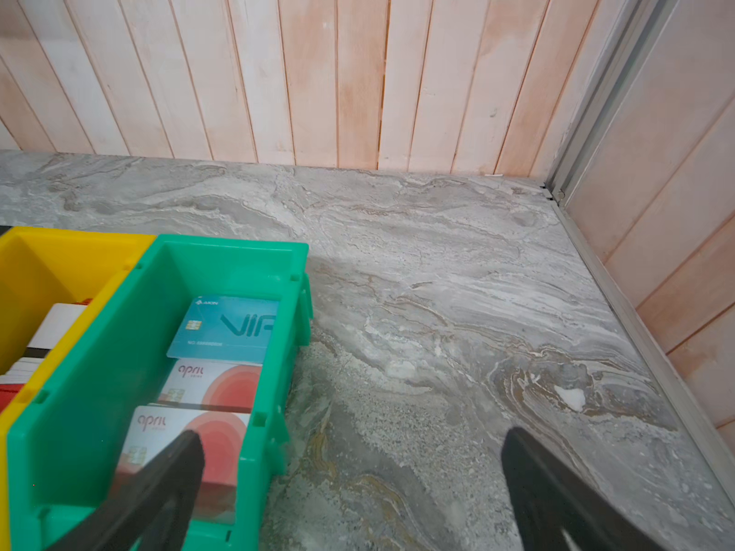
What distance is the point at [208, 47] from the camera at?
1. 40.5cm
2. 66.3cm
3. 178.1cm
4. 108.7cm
1
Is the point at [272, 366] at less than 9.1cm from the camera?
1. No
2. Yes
1
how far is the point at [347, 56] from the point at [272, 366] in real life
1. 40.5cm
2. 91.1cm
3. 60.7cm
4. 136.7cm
1
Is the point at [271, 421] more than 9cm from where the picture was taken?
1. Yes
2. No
1
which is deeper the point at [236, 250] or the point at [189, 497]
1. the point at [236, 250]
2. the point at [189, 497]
1
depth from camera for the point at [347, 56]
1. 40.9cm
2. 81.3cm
1
